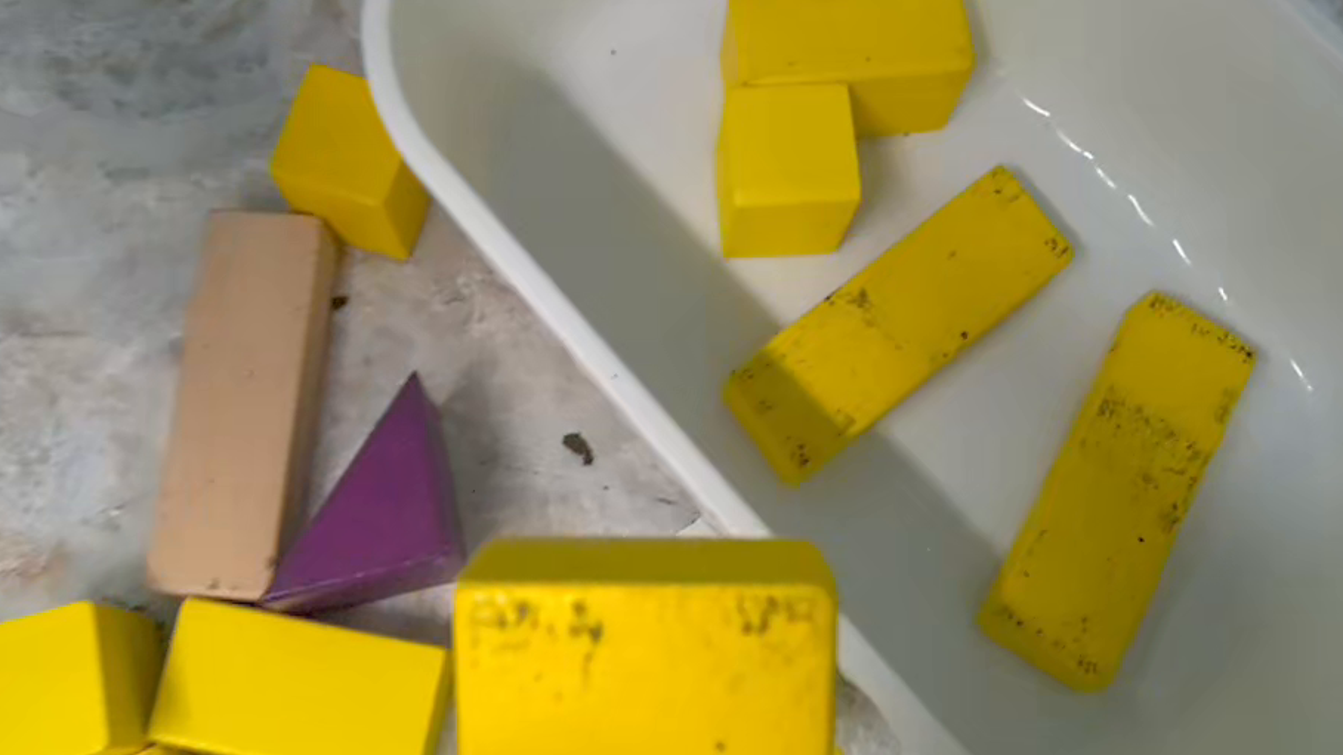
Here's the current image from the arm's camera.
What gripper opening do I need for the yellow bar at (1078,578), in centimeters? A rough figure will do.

Maybe 3 cm.

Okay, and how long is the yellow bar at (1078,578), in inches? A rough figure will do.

around 4 in

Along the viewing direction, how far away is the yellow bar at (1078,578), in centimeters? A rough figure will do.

23 cm or so.

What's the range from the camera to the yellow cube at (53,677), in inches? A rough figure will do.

About 8 in.

